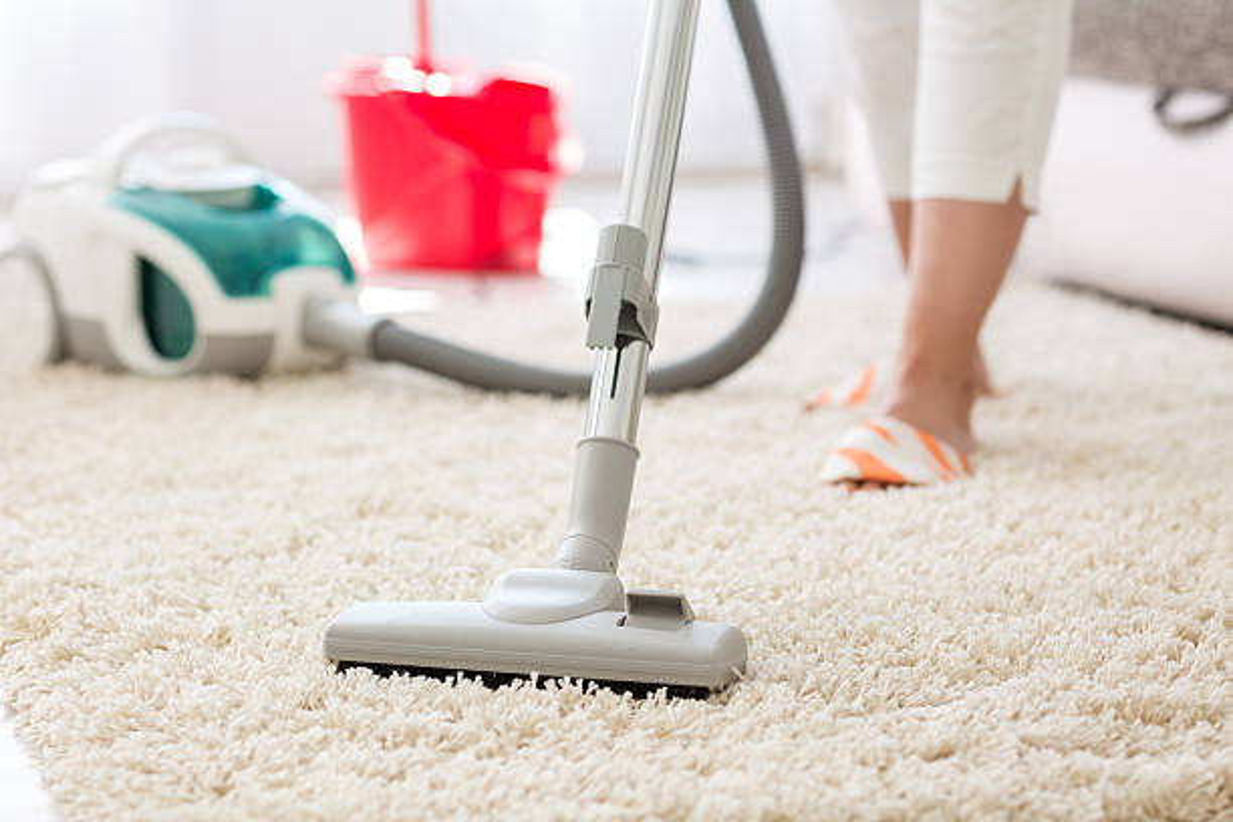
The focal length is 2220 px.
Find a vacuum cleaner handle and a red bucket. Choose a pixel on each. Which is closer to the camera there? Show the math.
Vacuum cleaner handle: pixel (152, 133), depth ~ 237.7 cm
Red bucket: pixel (448, 164), depth ~ 307.9 cm
Compare the depths: 237.7 < 307.9
Answer: vacuum cleaner handle
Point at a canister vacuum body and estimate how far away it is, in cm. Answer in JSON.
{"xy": [180, 252], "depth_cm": 230.6}
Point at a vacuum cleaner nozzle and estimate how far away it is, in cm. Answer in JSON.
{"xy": [546, 637], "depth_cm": 156.3}
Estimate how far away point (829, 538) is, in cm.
185.0
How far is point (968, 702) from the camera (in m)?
1.571
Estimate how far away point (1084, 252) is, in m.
2.810
